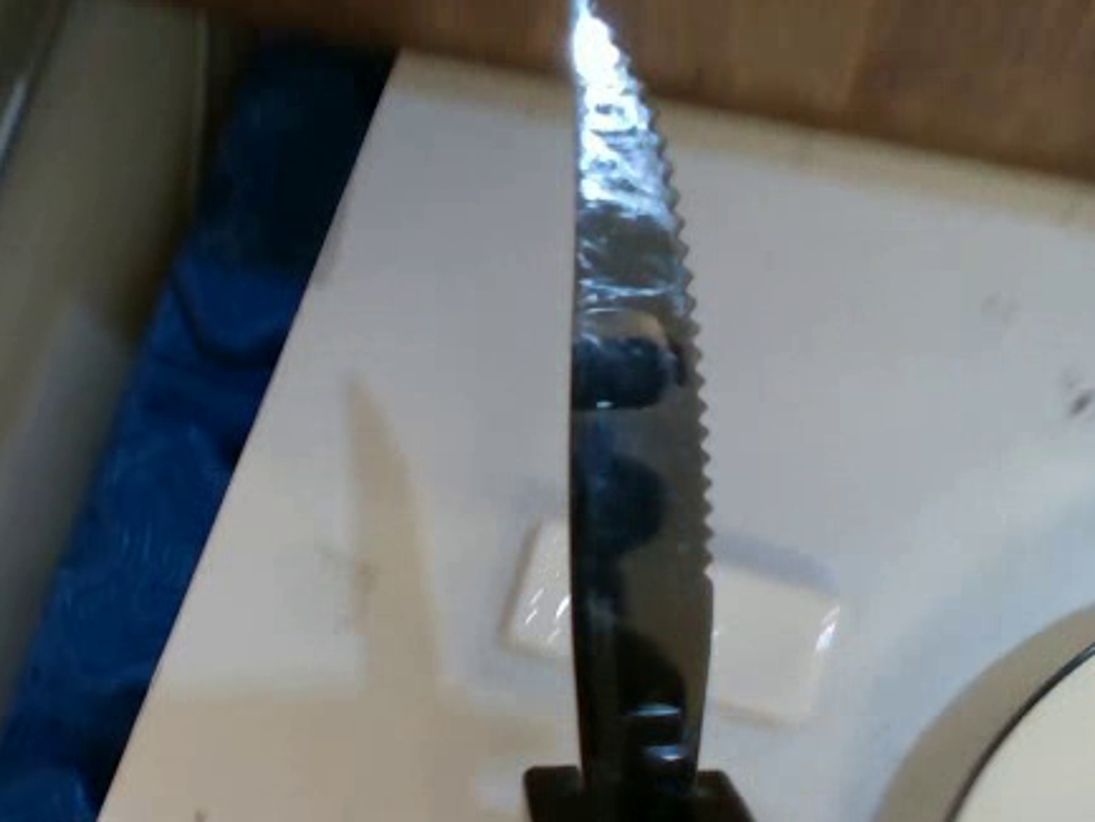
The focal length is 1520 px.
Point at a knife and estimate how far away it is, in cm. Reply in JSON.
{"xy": [638, 486], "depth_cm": 17.1}
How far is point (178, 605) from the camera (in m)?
0.610
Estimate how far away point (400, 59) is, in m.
0.402
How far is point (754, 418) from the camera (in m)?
0.375
